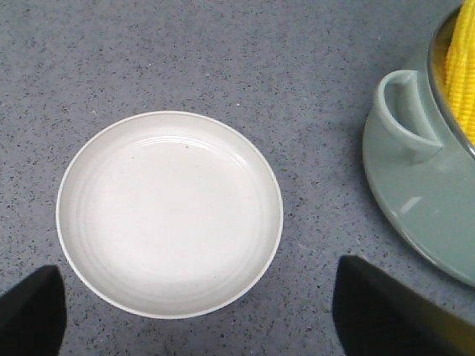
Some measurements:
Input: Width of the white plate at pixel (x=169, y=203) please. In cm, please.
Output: 19.1 centimeters
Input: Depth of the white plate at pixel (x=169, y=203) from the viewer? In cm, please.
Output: 37.8 centimeters
